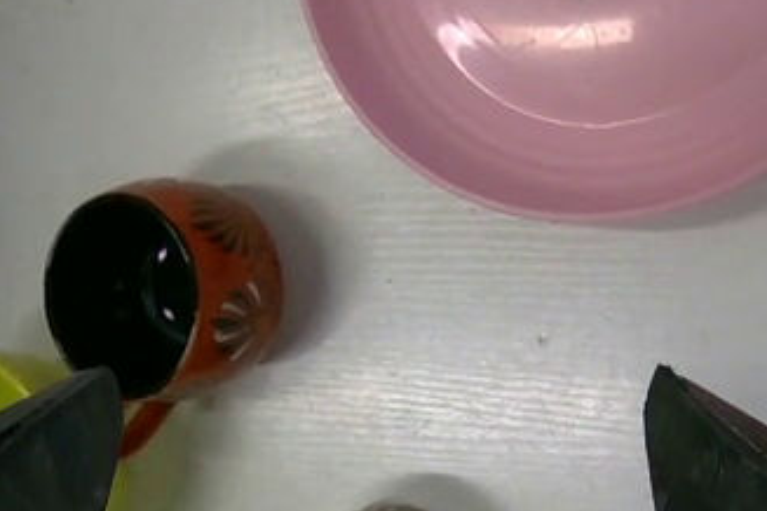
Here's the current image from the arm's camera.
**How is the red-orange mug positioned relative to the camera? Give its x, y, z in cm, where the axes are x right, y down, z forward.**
[-9.7, -0.5, 36.6]

